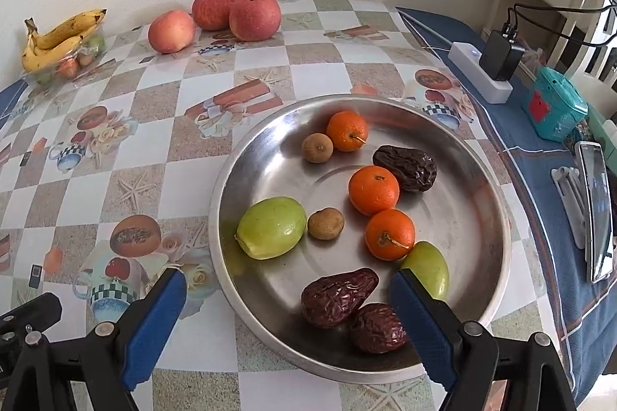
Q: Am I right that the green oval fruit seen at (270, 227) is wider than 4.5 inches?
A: no
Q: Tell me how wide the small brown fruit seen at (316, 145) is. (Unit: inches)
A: 1.0 inches
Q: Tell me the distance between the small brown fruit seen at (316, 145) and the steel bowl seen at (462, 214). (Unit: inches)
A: 5.6 inches
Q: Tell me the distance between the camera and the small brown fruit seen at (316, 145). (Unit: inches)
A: 8.8 inches
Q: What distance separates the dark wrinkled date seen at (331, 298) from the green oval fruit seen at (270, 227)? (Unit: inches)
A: 2.3 inches
